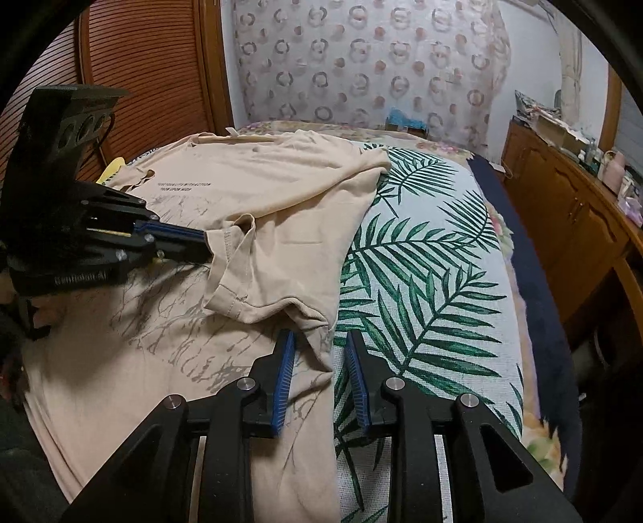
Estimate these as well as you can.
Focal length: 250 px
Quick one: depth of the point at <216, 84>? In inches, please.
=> Its depth is about 38.6 in.
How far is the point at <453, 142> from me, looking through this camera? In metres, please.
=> 1.577 m, roughly.
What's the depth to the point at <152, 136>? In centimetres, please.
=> Roughly 74.8 cm.
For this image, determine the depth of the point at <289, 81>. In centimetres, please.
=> Looks like 157.0 cm.
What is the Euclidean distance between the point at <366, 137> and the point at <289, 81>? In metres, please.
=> Close to 1.044 m.
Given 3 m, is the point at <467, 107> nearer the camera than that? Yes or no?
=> yes
